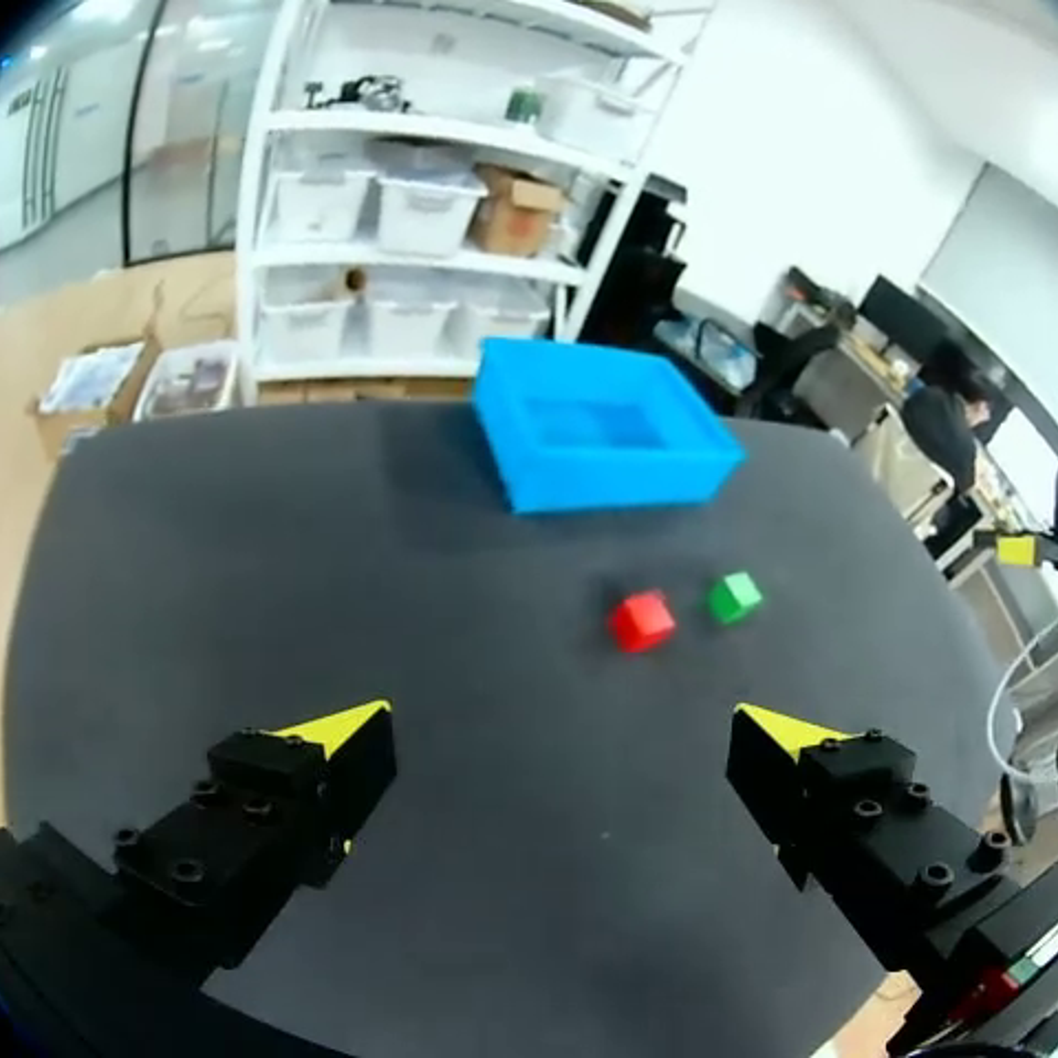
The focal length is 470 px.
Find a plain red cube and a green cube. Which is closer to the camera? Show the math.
Plain red cube: at (642, 622), depth ~ 31.2 cm
Green cube: at (735, 596), depth ~ 36.2 cm
Comparison: 31.2 < 36.2
Answer: plain red cube
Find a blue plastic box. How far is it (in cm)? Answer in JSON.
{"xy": [594, 428], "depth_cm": 48.6}
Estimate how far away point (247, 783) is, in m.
0.061
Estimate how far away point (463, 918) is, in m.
0.179
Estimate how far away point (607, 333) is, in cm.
173.2
